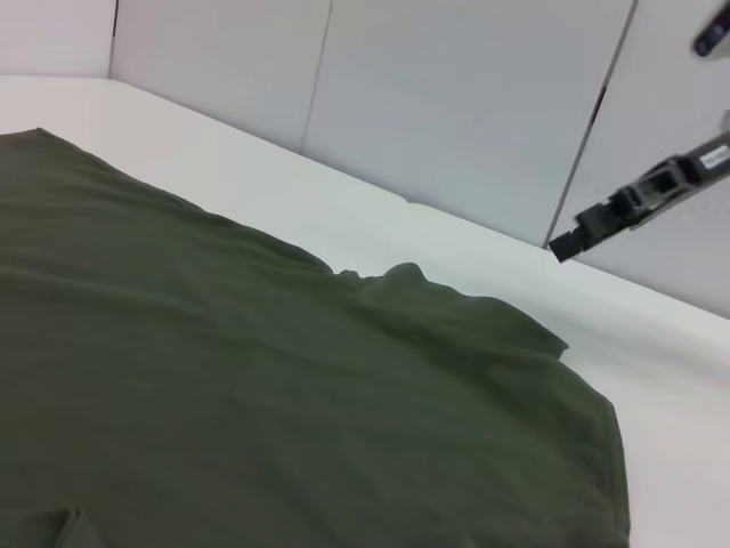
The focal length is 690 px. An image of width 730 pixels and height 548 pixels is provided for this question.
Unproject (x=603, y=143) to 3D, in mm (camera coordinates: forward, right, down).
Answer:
(807, 284, -156)

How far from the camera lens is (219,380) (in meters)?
0.42

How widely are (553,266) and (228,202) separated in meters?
0.38

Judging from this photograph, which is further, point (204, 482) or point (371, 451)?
point (371, 451)

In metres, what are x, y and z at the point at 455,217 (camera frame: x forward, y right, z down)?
(0.902, 0.128, -0.079)

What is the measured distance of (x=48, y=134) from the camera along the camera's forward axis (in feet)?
2.52

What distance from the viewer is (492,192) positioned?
88.1 centimetres

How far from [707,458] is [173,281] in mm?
400

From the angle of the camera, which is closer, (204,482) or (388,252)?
(204,482)

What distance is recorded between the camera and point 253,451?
365mm

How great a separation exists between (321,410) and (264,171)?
0.52 meters

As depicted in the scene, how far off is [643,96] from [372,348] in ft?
1.58

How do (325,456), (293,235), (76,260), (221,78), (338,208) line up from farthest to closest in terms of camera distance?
(221,78)
(338,208)
(293,235)
(76,260)
(325,456)

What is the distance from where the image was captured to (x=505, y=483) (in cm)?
39.4

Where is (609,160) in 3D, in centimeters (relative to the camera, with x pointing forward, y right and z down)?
(80.9, 29.1, -13.7)

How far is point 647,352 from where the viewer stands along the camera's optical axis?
633 millimetres

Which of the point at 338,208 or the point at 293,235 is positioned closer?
the point at 293,235

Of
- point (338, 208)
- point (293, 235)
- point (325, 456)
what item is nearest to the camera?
point (325, 456)

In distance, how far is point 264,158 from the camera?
3.051ft

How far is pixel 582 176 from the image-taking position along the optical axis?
82.6 centimetres

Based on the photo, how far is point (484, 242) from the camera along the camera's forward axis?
829mm

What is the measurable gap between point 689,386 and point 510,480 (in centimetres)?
26.8

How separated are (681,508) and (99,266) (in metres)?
0.42
